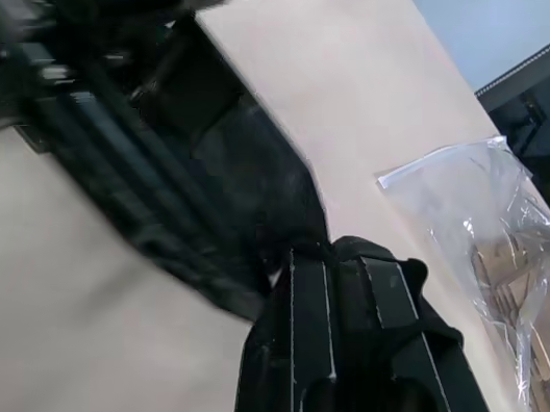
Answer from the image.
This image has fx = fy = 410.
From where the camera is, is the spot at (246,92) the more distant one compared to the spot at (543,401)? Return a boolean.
False
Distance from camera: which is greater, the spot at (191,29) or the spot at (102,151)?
spot at (191,29)
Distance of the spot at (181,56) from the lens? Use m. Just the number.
0.111
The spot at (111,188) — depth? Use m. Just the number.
0.091
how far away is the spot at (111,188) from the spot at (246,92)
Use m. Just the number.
0.050
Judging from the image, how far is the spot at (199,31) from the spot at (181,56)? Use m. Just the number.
0.010
